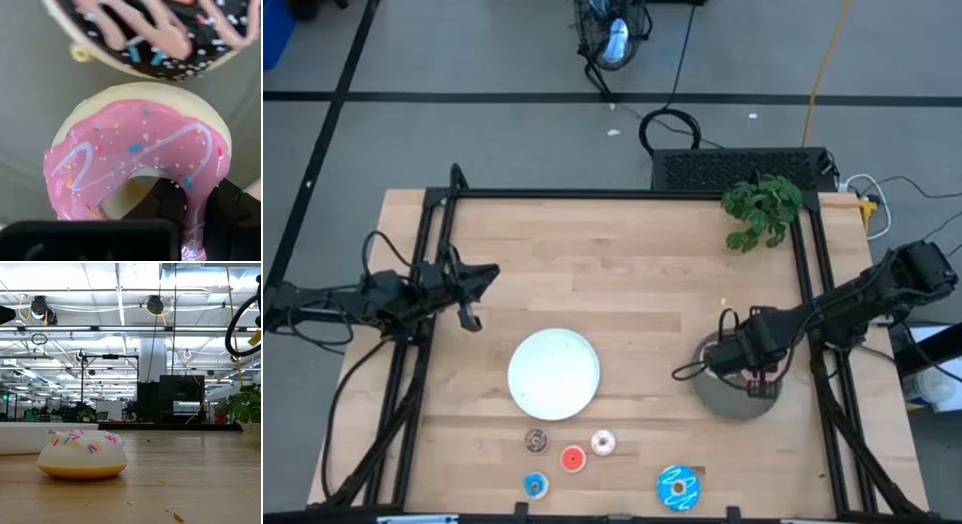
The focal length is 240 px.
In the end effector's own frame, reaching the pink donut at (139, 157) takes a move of 19 mm left, 20 mm up and 24 mm back.
